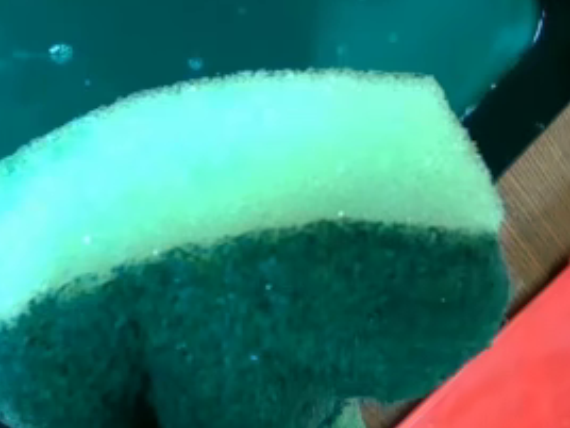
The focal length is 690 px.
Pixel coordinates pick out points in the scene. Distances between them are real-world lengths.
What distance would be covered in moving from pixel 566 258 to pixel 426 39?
0.12 meters

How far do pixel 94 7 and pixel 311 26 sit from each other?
2.96 inches

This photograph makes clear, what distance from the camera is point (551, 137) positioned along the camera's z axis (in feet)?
0.97

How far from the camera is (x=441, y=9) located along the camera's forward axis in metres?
0.27

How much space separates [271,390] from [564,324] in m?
0.27

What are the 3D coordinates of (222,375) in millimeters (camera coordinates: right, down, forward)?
(-7, 18, 74)

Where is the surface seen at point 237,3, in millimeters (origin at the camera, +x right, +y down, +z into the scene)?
(-17, -72, 239)

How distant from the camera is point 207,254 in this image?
2.72 inches

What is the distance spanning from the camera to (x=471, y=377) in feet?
0.98

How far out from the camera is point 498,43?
0.902ft

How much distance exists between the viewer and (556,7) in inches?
10.70

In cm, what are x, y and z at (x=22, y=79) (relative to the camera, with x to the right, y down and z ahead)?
(-8.4, -4.3, 22.0)

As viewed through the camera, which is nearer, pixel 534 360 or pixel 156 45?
pixel 156 45

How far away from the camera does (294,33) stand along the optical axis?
248mm

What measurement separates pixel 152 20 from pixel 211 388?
181 millimetres

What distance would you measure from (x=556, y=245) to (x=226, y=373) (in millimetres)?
263

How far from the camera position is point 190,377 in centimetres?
7.5

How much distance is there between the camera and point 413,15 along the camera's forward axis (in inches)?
10.30
